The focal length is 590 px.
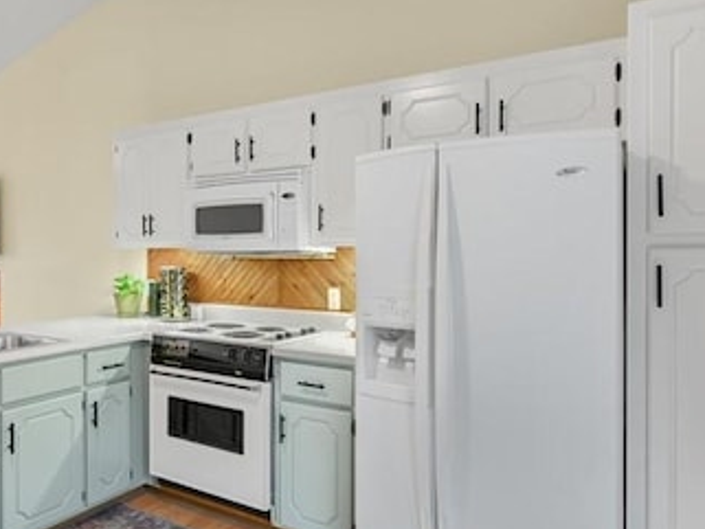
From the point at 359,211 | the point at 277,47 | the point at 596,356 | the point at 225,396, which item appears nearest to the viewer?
the point at 596,356

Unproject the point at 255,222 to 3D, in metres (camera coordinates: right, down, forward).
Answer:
(-0.52, -0.22, 2.99)

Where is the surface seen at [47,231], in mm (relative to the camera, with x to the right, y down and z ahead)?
(-2434, -262, 4328)

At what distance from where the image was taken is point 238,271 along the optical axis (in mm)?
3549

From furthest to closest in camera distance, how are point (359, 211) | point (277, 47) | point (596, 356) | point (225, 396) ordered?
1. point (277, 47)
2. point (225, 396)
3. point (359, 211)
4. point (596, 356)

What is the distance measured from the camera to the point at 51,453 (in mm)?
2514

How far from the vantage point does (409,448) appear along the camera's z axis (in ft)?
7.09

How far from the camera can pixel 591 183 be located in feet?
6.25

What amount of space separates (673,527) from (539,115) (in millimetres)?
1499

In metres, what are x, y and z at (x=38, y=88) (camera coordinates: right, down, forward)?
(-2.53, -1.41, 4.35)

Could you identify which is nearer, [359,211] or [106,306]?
[359,211]

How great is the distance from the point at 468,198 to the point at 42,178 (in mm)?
3702

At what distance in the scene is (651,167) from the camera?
202cm

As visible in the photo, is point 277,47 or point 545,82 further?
point 277,47

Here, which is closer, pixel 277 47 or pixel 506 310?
pixel 506 310

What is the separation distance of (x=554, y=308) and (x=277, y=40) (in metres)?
2.33

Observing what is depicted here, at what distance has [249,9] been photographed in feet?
11.4

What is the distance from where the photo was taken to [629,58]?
6.72 feet

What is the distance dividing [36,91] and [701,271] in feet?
14.9

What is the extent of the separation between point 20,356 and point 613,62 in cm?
264

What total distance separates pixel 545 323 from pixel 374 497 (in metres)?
0.91

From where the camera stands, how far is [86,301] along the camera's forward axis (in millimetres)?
4100

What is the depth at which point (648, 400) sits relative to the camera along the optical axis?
2.03 meters
